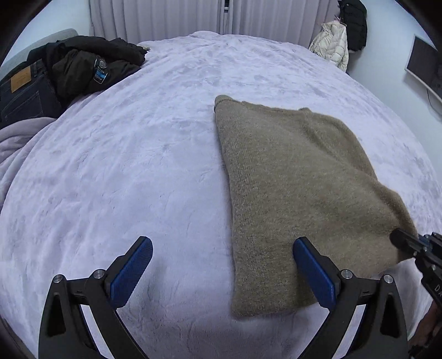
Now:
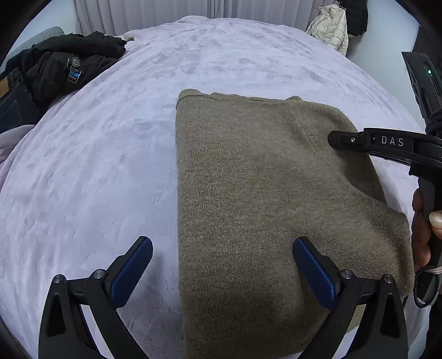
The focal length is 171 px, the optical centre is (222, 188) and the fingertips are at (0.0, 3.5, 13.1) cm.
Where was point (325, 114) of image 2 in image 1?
[331, 122]
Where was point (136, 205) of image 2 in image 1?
[183, 183]
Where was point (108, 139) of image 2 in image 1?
[148, 132]
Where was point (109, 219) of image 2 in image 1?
[156, 194]
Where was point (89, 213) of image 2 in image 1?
[134, 190]
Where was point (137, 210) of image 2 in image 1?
[184, 187]
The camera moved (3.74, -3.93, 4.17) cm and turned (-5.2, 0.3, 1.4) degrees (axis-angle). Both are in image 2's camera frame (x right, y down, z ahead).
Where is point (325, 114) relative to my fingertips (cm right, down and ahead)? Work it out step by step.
In image 1: (331, 122)
Lens distortion: too large to triangulate
Estimated depth ≈ 16.9 cm
Right of the camera ≈ 12.7 cm
Down from the camera ≈ -9.1 cm
Offset = (right, down, depth) - fingertips = (12.7, -9.1, 16.9) - (0.0, 3.5, 13.1) = (12.7, -12.6, 3.8) cm
Is that point where the fingertips would close? no
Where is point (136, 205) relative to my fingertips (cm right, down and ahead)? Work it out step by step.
In image 1: (183, 183)
Lens distortion: too large to triangulate
Estimated depth ≈ 15.1 cm
Right of the camera ≈ -8.3 cm
Down from the camera ≈ 1.6 cm
Offset = (right, down, depth) - fingertips = (-8.3, 1.6, 15.1) - (0.0, 3.5, 13.1) = (-8.3, -1.9, 2.0) cm
Is that point where the fingertips would close? no
